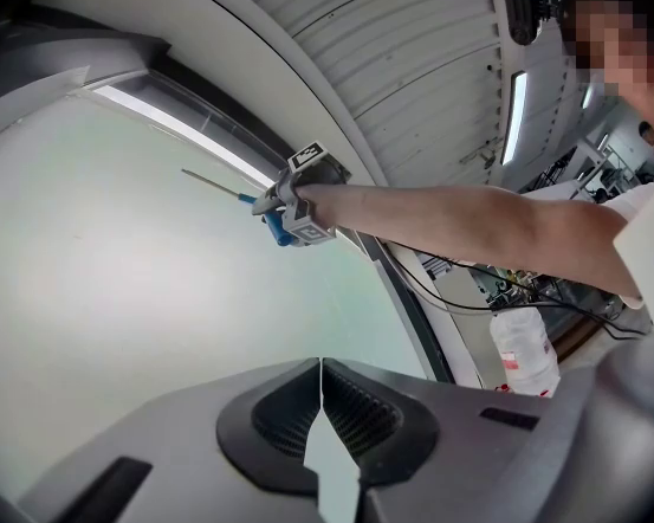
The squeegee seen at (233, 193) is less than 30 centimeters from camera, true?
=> no
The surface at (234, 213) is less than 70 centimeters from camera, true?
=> yes
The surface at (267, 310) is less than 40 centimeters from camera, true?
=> yes
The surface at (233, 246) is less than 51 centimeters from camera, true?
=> yes
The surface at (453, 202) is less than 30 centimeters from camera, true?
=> yes
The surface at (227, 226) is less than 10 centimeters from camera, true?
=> no
